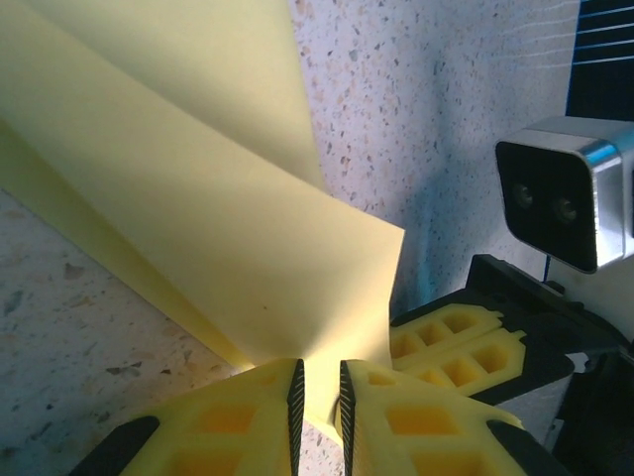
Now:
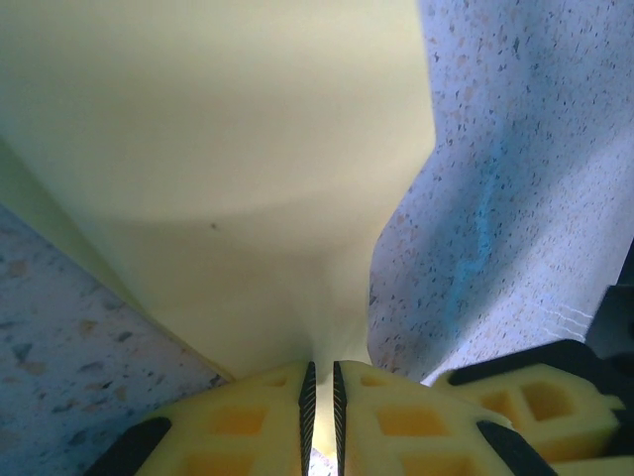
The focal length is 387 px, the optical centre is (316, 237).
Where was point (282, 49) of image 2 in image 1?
[312, 169]
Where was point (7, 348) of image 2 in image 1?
[181, 352]
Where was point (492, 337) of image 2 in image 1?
hidden
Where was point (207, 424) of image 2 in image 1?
on the gripper
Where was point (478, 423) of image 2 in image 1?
on the gripper
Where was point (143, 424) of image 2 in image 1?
on the gripper
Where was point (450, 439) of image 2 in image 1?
on the gripper
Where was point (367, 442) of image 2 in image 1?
on the gripper
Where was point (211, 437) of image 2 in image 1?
on the gripper
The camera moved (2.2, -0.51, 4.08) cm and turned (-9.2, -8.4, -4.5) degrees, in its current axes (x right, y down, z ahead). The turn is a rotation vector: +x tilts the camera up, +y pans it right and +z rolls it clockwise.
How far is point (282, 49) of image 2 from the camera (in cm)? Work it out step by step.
In image 1: (312, 169)
Lens distortion: small
Corrected for the turn = (312, 169) rotated by (9.2, 8.4, 4.5) degrees = (378, 104)
Disparity in x = 378 − 282 = 96 px
Pixels from centre = 378 − 316 = 62 px
Depth = (focal length × move right − pixels from centre × move ahead) ÷ disparity = (387 × 2.2 − 62 × 4.08) ÷ 96 = (851.4 − 252.96) ÷ 96 = 598.44 ÷ 96 = 6.2 cm
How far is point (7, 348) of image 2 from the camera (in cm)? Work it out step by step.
In image 1: (181, 352)
Lens distortion: small
Corrected for the turn = (181, 352) rotated by (9.2, 8.4, 4.5) degrees = (240, 276)
Disparity in x = 240 − 7 = 233 px
Pixels from centre = 240 − 316 = -76 px
Depth = (focal length × move right − pixels from centre × move ahead) ÷ disparity = (387 × 2.2 − (-76) × 4.08) ÷ 233 = (851.4 − (-310.08)) ÷ 233 = 1161.48 ÷ 233 = 5.0 cm
